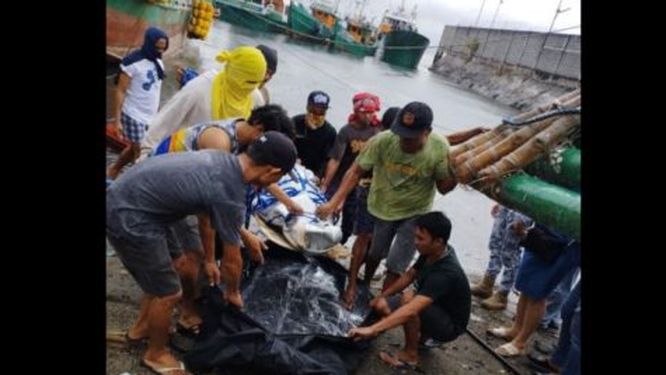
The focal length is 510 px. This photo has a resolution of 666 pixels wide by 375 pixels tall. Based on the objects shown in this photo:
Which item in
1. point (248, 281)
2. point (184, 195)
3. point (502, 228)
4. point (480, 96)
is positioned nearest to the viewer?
point (184, 195)

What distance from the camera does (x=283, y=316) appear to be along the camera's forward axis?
3.66 metres

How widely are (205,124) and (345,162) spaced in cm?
179

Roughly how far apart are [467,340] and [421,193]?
145 cm

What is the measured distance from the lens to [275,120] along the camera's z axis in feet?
11.6

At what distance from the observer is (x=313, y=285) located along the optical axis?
4.05 meters

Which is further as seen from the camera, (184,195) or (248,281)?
(248,281)

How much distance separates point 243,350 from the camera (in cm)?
308

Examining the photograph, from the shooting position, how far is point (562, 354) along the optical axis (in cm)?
400

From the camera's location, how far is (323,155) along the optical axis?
526cm

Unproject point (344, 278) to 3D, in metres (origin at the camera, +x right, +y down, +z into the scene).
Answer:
(0.10, 0.80, 4.41)

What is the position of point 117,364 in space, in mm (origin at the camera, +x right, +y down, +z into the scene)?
(-1347, 1099, 3086)

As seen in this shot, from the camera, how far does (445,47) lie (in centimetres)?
5640

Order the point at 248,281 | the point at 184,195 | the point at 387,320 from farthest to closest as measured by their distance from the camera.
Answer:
1. the point at 248,281
2. the point at 387,320
3. the point at 184,195

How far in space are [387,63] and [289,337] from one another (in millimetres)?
46474

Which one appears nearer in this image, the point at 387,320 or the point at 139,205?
the point at 139,205

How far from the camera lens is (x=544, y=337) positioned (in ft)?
15.8

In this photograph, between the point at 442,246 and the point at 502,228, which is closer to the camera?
the point at 442,246

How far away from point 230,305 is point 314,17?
148 feet

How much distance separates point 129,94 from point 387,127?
2551 millimetres

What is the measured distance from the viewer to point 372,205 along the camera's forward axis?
417 centimetres

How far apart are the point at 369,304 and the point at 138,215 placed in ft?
7.20

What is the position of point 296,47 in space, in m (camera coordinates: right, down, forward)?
(-2.63, -10.09, 37.90)
